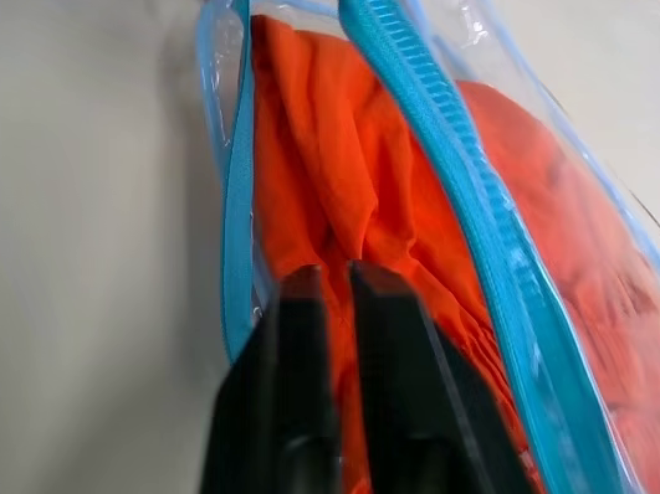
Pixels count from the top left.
Q: Estimate how far from the lens pixel (175, 191) is. [cm]
A: 17.2 centimetres
Q: Estimate how far from the lens pixel (35, 428) is. [cm]
A: 12.3 centimetres
Q: Estimate how far from the lens pixel (408, 242) is. [cm]
A: 14.9 centimetres
Q: Estimate how far from the lens pixel (408, 52) is. [cm]
A: 11.3 centimetres
Q: Estimate how far from the lens pixel (254, 55) is. [cm]
A: 16.5 centimetres
Q: Estimate how far from the lens pixel (387, 58) is. [cm]
A: 11.3 centimetres
Q: What is the distance between the camera and pixel (635, 200), in cm?
A: 33.4 centimetres
